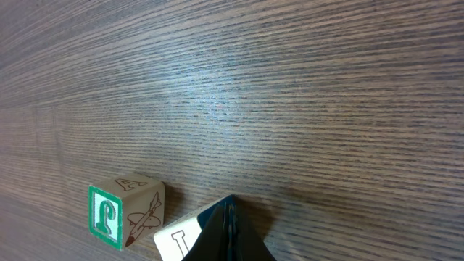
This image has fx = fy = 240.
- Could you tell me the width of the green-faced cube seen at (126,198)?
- about 4.1cm
